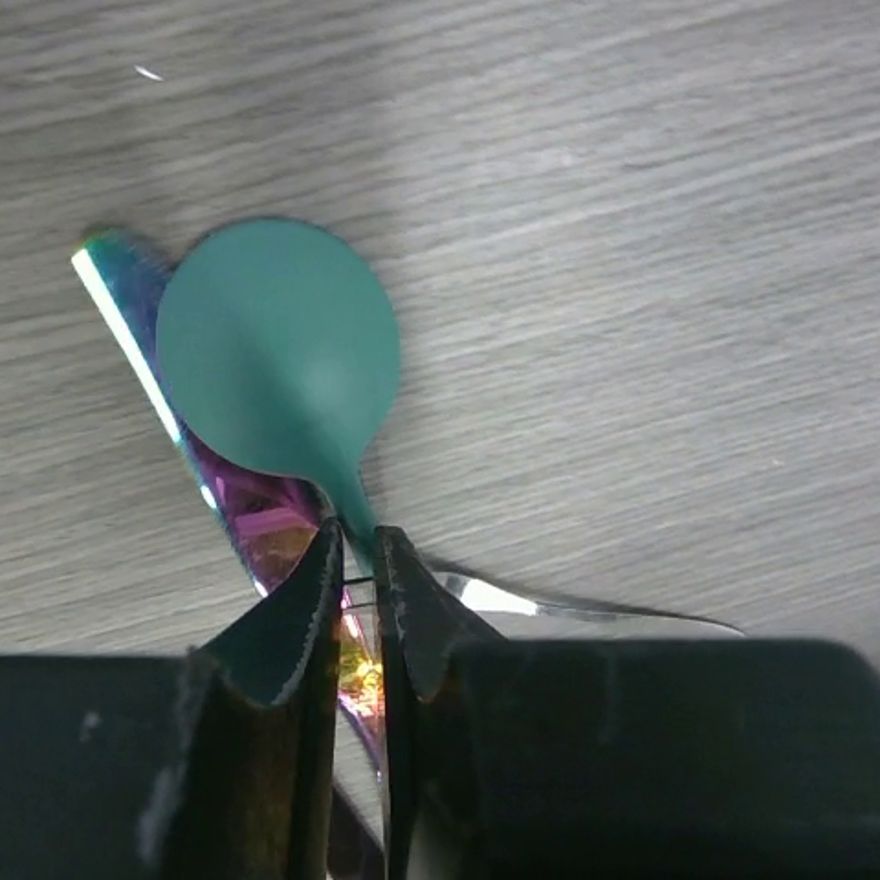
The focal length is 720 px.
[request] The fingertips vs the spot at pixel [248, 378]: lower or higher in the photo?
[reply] lower
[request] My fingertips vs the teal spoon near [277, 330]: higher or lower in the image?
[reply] lower
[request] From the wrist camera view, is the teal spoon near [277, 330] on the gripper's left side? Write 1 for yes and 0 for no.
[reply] 1
